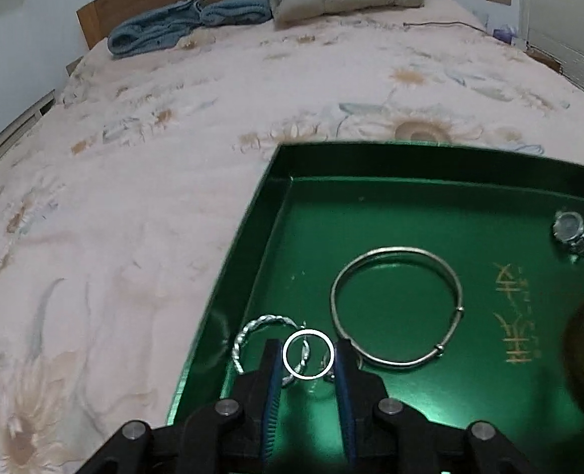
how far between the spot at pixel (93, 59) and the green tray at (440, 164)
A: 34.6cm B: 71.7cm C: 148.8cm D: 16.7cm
C
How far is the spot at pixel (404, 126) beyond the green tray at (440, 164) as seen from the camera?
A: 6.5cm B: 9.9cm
A
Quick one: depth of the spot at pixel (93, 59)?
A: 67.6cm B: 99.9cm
B
